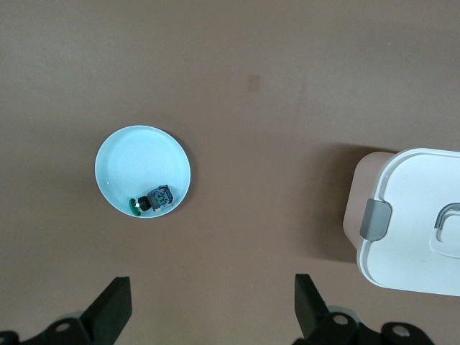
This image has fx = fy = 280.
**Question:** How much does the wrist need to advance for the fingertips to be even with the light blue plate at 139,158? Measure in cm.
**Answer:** Roughly 39.0 cm ahead of the tips.

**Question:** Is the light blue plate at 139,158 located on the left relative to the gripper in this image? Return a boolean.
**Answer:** true

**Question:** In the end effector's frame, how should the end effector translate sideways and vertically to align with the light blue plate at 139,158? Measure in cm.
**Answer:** Move 17.2 cm to the left and 6.2 cm up.

